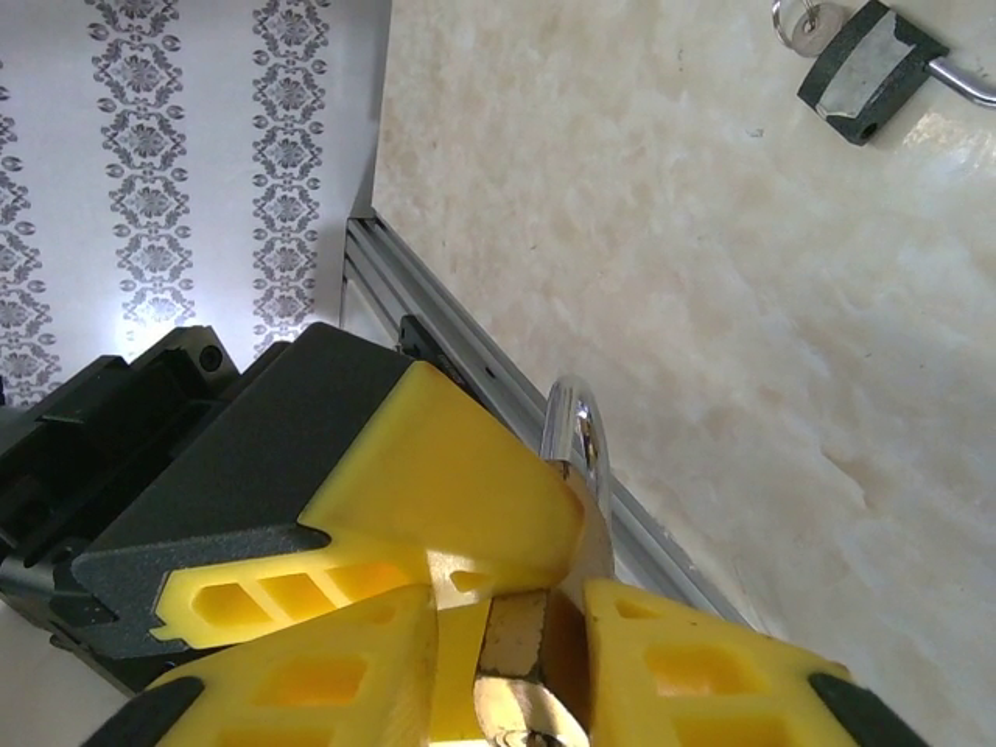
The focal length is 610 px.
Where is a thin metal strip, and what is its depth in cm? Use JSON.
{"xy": [392, 276], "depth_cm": 59.8}
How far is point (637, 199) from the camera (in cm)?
29.0
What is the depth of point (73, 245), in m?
0.597
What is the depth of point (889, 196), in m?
0.191
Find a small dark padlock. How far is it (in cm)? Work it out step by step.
Position in the image: (869, 70)
Edges: (833, 41), (906, 101)
Size in the image = √((906 - 833)² + (101 - 41)²) = 94 px
Real size ≈ 2.9 cm
Distance from the camera = focal length × real size / size in the image = 610 × 2.9 / 94 = 18.8 cm
